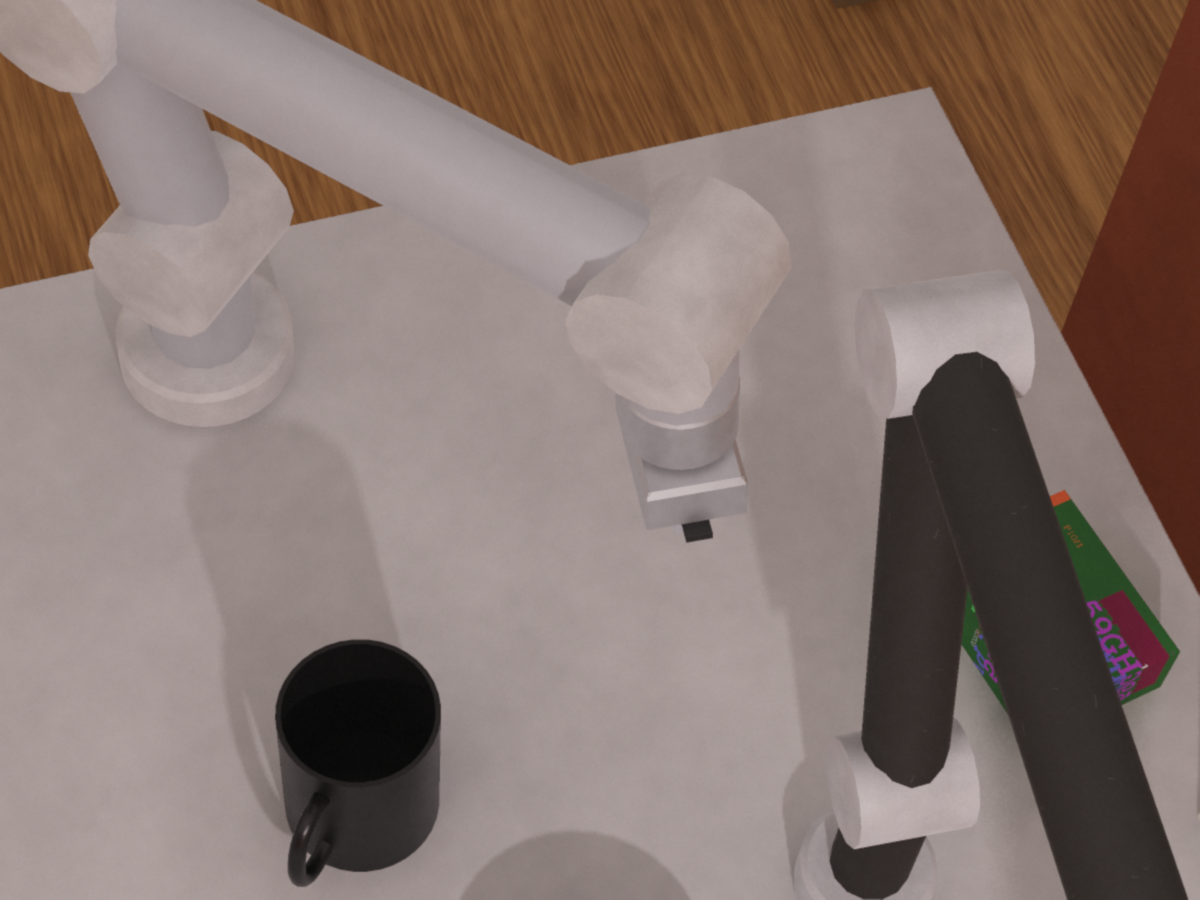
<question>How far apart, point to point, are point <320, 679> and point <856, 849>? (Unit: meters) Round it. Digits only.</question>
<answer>0.3</answer>
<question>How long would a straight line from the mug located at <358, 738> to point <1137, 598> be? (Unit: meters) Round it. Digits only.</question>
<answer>0.5</answer>
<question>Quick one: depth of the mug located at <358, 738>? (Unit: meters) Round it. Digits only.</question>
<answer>1.4</answer>
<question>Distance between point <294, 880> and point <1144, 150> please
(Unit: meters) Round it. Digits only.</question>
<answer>1.0</answer>
